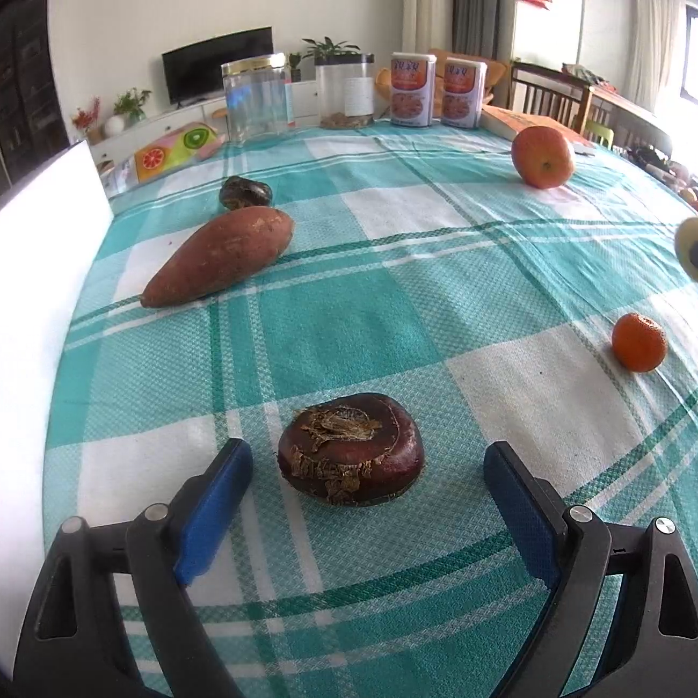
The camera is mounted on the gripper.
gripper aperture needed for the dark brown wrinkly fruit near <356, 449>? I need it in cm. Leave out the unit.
4.3
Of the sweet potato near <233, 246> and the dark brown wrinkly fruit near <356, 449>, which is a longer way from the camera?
sweet potato
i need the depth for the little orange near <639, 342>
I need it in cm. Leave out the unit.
12.3
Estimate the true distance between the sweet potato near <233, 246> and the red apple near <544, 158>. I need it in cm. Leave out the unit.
28.2
